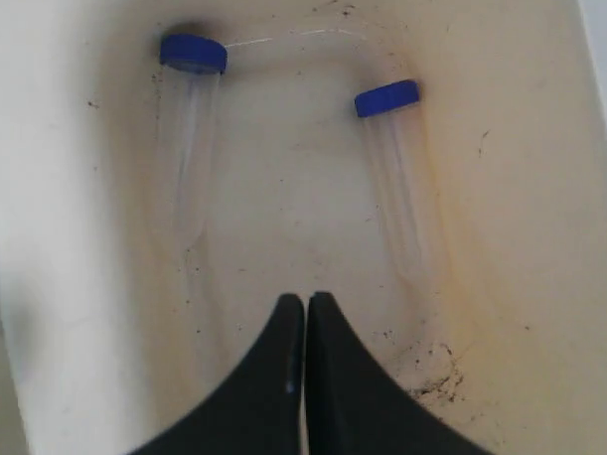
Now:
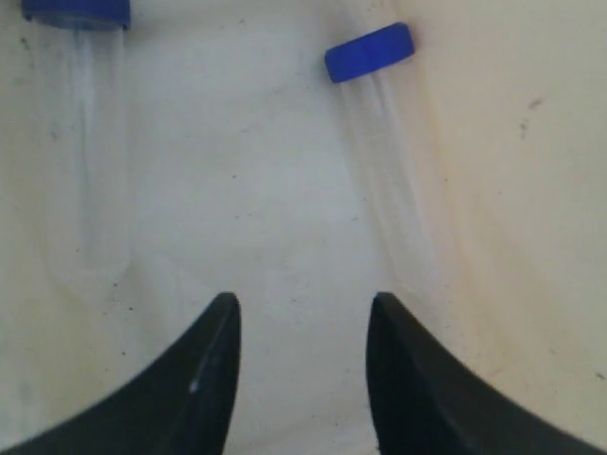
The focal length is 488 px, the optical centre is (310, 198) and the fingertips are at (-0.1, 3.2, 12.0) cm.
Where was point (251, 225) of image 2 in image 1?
[289, 218]
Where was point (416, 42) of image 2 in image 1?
[421, 93]
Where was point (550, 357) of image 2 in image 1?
[499, 321]
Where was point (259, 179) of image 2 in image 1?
[299, 184]
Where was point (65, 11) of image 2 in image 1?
[185, 59]
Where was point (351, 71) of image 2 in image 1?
[372, 110]
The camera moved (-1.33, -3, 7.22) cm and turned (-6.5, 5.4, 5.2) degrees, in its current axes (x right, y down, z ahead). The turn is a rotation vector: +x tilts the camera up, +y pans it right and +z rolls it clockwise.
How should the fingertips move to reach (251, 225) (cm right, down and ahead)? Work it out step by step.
Same point in image 1: (289, 218)
Lens distortion: small
Without the rotation = (289, 218) rotated by (6.5, -5.4, -5.2) degrees = (242, 166)
Parallax in y = 166 − 225 = -59 px
Pixels from centre = 166 − 198 = -32 px
Depth = (focal length × move down − pixels from centre × move ahead) ÷ parallax = (488 × (-3) − (-32) × 7.22) ÷ (-59) = (-1464 − (-231.04)) ÷ (-59) = -1232.96 ÷ (-59) = 20.9 cm
Right of the camera = (x − centre x) × depth ÷ focal length = (251 − 310) × 20.9 ÷ 488 = -2.5 cm
Down from the camera = (y − centre y) × depth ÷ focal length = (225 − 198) × 20.9 ÷ 488 = 1.2 cm
From the fingertips = (right, down, depth) − fingertips = (-2.5, 1.2, 20.9) − (-0.1, 3.2, 12.0) = (-2.4, -2.0, 8.9) cm
If I closed now, would that point be between the fingertips? no
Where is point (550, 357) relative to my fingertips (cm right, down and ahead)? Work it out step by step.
Same point in image 1: (499, 321)
Lens distortion: small
Without the rotation = (499, 321) rotated by (6.5, -5.4, -5.2) degrees = (452, 246)
Parallax in y = 246 − 357 = -111 px
Pixels from centre = 246 − 198 = 48 px
Depth = (focal length × move down − pixels from centre × move ahead) ÷ parallax = (488 × (-3) − 48 × 7.22) ÷ (-111) = (-1464 − 346.56) ÷ (-111) = -1810.56 ÷ (-111) = 16.3 cm
Right of the camera ≈ 7.9 cm
Down from the camera ≈ 5.2 cm
From the fingertips = (right, down, depth) − fingertips = (7.9, 5.2, 16.3) − (-0.1, 3.2, 12.0) = (8.0, 2.0, 4.3) cm
If I closed now, would that point be between the fingertips? no
